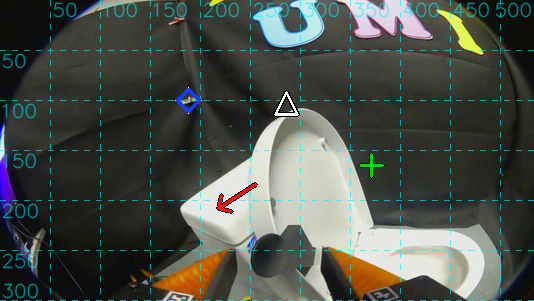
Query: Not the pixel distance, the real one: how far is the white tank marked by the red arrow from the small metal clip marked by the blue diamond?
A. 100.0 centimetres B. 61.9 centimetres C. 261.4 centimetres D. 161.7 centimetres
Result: A
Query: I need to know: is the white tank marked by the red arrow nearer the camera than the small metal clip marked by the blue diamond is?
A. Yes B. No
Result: A
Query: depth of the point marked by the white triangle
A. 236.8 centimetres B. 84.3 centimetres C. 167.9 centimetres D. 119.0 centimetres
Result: B
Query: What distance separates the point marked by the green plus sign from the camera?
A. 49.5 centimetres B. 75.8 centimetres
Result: B
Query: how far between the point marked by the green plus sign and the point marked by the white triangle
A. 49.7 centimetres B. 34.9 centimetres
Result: A
